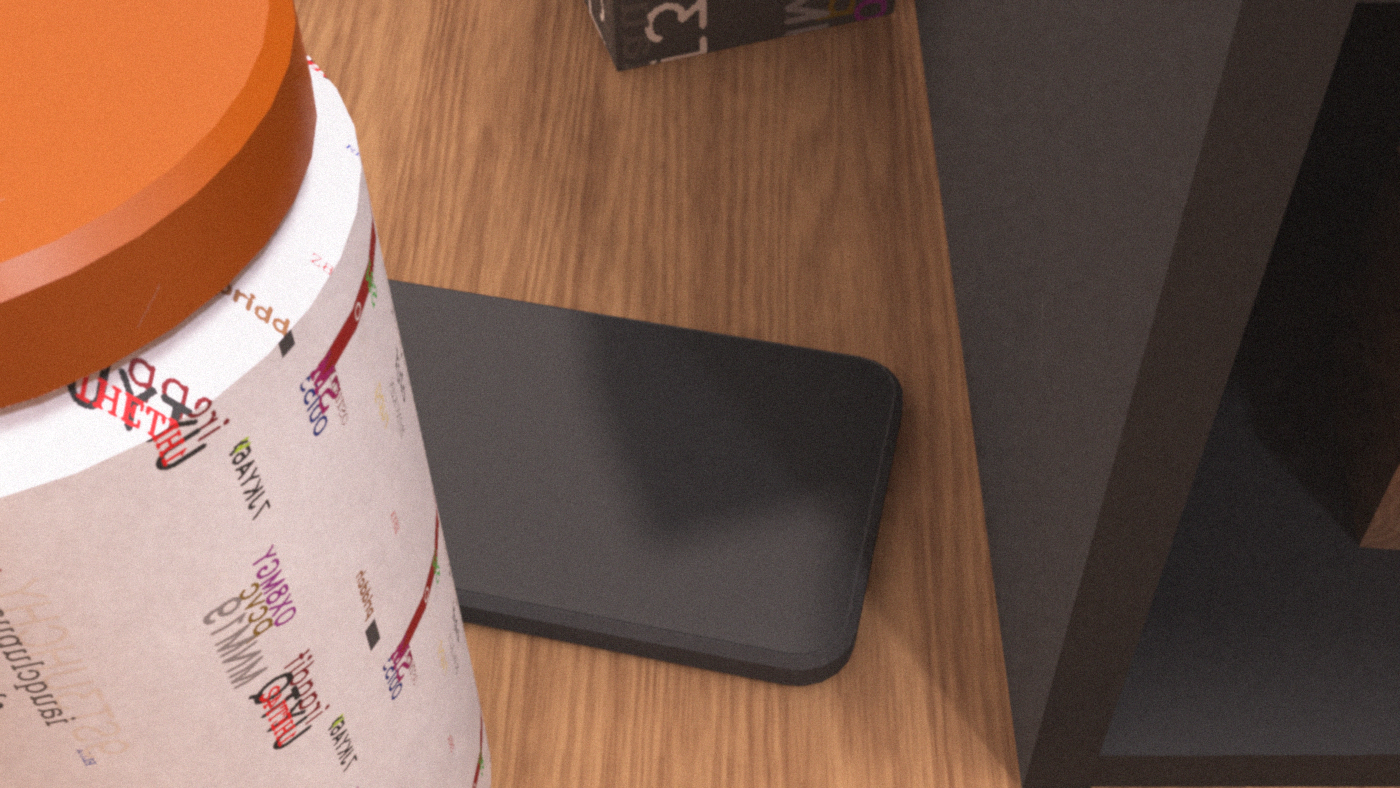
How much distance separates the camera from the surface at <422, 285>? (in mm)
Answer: Approximately 326 mm.
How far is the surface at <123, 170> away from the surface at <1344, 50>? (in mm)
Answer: Approximately 304 mm.
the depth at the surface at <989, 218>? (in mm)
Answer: Approximately 290 mm.
